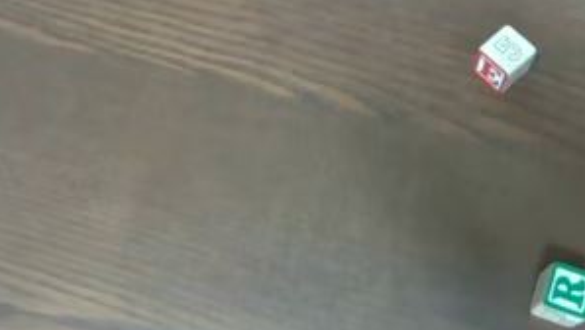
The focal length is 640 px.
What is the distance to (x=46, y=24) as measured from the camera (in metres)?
0.518

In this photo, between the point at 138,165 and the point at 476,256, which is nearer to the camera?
the point at 476,256

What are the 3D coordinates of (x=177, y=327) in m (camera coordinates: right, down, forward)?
(-0.072, 0.104, 0.419)

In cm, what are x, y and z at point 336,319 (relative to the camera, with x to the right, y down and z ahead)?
(2.9, 10.0, 40.8)

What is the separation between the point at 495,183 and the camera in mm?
431

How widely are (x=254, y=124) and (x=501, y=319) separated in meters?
0.218

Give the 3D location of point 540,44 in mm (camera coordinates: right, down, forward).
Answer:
(189, -92, 469)

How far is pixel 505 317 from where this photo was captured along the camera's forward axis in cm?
39.6

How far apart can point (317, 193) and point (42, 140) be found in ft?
0.658

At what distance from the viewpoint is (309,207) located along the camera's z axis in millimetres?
440

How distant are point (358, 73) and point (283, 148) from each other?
8.0 centimetres

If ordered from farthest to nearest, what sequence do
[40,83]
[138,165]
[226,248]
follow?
[40,83] > [138,165] > [226,248]

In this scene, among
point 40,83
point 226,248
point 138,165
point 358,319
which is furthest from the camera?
point 40,83

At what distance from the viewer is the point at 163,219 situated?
17.61 inches

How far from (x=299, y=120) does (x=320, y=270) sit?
0.363 ft

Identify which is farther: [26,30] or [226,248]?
[26,30]

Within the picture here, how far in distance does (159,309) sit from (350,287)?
124mm

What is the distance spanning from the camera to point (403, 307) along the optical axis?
1.334 feet

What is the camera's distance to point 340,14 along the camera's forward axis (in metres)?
0.496

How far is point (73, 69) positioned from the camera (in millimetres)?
500

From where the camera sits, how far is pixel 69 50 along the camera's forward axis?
0.507 metres

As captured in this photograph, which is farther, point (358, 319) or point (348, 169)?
point (348, 169)

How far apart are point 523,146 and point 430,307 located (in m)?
0.134
